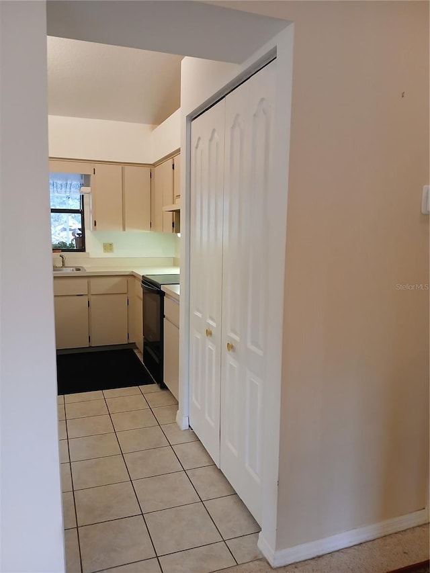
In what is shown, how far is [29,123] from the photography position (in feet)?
4.25

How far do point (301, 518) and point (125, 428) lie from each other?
4.88 ft

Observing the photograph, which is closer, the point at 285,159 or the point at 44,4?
the point at 44,4

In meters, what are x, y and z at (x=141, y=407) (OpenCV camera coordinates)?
(-0.55, 0.91, 3.25)

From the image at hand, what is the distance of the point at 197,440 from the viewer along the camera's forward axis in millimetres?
2770

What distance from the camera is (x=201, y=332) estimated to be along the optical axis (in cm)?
259

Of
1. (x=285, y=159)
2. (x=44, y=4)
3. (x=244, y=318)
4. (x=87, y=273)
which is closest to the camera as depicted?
(x=44, y=4)

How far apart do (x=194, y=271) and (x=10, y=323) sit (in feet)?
4.73

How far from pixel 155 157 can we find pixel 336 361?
3.40 meters

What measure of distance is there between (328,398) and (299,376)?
0.18 m

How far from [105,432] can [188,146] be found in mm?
1932

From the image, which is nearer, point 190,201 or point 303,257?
point 303,257

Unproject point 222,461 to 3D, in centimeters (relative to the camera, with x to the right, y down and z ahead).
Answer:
(4, 96, 238)

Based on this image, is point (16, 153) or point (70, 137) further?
point (70, 137)

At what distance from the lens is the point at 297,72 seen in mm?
1539

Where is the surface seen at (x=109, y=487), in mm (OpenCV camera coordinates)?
(-559, 1062, 2283)

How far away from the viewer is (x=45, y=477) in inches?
56.8

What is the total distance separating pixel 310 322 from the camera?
168 cm

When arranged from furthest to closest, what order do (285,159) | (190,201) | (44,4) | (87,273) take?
(87,273), (190,201), (285,159), (44,4)

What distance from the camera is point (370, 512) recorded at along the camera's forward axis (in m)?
1.92

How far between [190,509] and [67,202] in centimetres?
374

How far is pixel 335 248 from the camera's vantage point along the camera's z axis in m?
1.68

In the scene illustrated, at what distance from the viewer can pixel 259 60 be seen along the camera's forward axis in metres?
1.77
